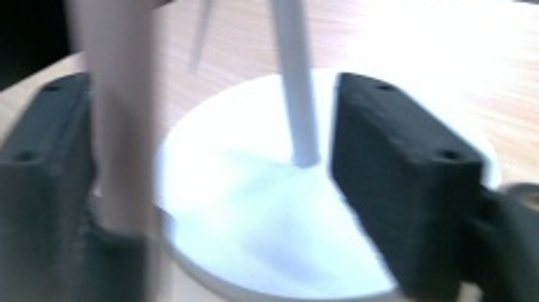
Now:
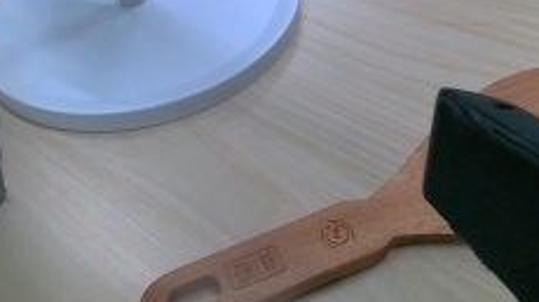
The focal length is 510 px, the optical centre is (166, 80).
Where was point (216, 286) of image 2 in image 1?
out of view
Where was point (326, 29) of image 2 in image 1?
hidden
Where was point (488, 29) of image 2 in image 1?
out of view
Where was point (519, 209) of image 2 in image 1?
on the gripper
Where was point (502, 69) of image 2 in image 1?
out of view
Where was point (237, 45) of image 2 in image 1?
hidden
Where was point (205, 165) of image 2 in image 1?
out of view
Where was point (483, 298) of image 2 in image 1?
out of view
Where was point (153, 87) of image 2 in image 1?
[351, 270]
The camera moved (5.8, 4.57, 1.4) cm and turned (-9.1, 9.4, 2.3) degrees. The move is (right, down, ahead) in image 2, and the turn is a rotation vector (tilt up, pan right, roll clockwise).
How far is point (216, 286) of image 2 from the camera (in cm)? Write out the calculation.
In image 1: out of view, so can't triangulate
Depth by eye: about 18.3 cm
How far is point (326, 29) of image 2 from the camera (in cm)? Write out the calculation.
In image 1: hidden, so can't triangulate
Depth by eye: about 28.7 cm
